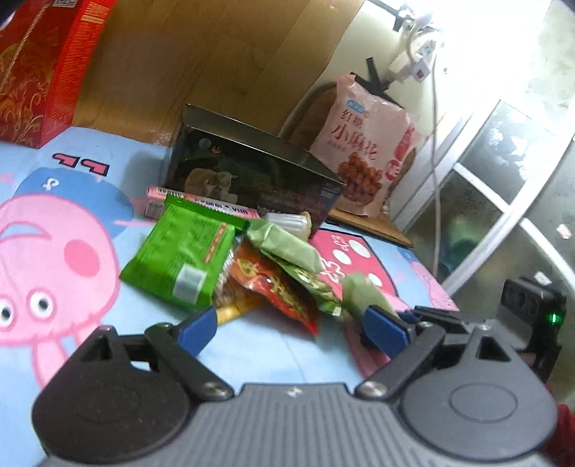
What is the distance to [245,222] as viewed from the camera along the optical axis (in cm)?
20.9

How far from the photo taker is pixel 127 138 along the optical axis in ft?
1.023

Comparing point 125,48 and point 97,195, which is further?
point 125,48

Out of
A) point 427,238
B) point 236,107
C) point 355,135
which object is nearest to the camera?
point 236,107

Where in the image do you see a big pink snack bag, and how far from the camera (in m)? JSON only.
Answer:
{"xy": [363, 155], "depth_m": 0.459}

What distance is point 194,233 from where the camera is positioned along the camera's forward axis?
181mm

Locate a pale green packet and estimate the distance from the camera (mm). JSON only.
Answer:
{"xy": [284, 244], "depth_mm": 230}

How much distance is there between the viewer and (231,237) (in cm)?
19.1

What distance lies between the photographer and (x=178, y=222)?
0.596 ft

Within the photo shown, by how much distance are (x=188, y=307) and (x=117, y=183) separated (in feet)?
0.541

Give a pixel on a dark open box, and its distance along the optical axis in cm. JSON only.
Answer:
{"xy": [252, 172], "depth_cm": 25.9}

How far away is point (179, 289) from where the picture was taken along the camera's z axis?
16.0 cm

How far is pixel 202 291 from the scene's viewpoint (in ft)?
0.535

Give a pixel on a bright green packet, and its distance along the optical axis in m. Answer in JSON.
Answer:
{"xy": [180, 252], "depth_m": 0.170}

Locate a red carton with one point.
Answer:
(40,72)

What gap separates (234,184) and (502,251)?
589 mm

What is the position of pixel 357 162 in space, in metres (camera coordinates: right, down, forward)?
(0.114, -0.154, 0.461)

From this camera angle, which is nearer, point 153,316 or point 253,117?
point 153,316

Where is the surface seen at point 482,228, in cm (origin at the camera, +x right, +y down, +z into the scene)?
(48.1, -4.7, 56.1)

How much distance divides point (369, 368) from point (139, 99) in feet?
1.529

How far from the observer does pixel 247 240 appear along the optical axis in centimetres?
21.4

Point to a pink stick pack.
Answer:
(238, 210)

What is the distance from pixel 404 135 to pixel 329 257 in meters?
0.325
